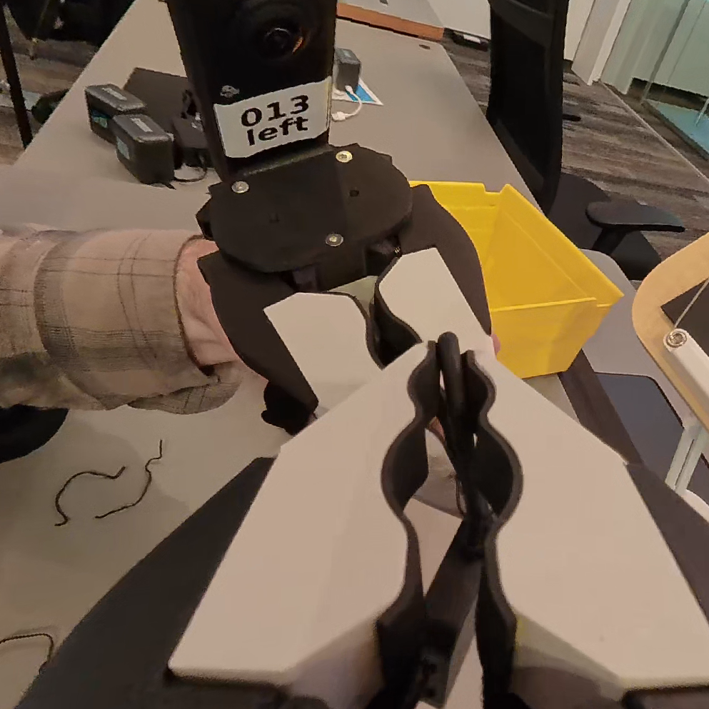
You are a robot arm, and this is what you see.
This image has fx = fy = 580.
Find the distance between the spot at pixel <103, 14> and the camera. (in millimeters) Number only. 2141
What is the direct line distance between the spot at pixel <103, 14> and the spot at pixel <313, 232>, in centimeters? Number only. 231.5
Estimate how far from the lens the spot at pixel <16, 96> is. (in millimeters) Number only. 1861
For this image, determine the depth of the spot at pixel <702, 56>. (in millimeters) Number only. 4546
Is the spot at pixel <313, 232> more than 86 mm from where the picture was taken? Yep.
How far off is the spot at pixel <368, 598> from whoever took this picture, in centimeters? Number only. 7.0
